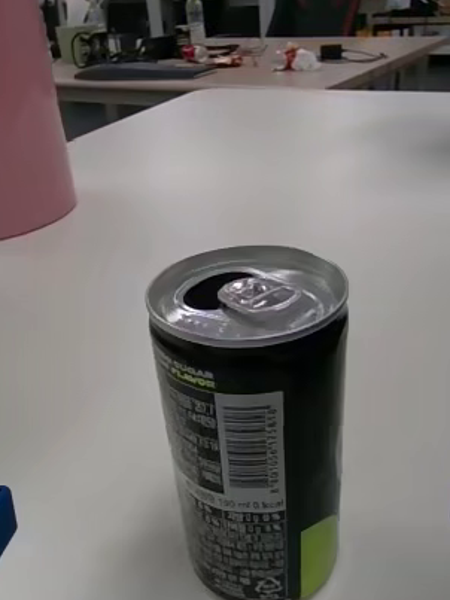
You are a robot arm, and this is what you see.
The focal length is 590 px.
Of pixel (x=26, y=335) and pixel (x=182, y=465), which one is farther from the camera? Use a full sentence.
Between pixel (x=182, y=465) and pixel (x=26, y=335), the more distant from the lens is pixel (x=26, y=335).
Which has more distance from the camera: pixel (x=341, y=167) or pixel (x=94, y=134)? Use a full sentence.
For pixel (x=94, y=134) versus pixel (x=341, y=167), the deeper object is pixel (x=94, y=134).
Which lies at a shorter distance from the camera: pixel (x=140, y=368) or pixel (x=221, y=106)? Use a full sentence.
Weighing pixel (x=140, y=368) against pixel (x=221, y=106) for camera distance, the nearer is pixel (x=140, y=368).
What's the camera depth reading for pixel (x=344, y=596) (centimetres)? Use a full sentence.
Seen from the camera, pixel (x=344, y=596) lies at a depth of 18.0 cm.
